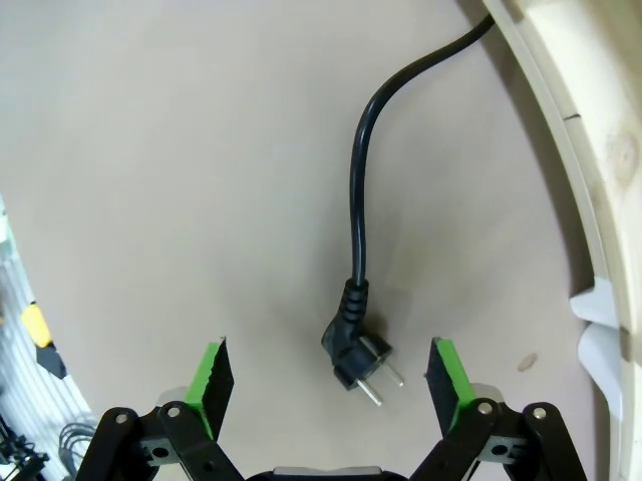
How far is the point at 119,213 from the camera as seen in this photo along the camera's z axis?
0.229 metres

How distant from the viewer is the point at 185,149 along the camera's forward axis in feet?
0.712

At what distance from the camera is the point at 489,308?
21.0 centimetres

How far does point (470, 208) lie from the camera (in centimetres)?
20.2

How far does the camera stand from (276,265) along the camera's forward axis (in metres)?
0.221

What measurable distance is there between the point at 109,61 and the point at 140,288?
0.566 feet

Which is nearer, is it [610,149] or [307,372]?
[610,149]

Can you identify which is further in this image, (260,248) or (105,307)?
(105,307)

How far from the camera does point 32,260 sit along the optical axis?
24.7 cm

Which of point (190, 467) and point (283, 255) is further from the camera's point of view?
point (283, 255)

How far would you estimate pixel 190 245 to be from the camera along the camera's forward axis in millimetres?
226

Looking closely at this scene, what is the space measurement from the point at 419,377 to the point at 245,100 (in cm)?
20.8

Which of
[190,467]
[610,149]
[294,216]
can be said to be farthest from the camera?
[294,216]

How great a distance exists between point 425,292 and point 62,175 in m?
0.281

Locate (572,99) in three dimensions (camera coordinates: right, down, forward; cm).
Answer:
(11.1, -6.6, 12.4)

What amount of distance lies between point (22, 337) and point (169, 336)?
1.450ft

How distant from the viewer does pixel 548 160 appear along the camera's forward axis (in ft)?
0.625

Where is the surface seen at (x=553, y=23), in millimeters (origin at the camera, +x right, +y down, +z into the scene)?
(105, -103, 117)

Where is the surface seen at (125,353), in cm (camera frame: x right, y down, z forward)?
(-15.2, 8.1, 24.6)

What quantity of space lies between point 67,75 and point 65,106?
28 millimetres

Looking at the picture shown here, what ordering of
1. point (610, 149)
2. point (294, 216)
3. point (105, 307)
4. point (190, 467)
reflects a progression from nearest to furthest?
point (190, 467)
point (610, 149)
point (294, 216)
point (105, 307)

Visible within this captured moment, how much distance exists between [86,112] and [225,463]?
10.41 inches

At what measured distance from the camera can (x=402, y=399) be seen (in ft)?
0.741
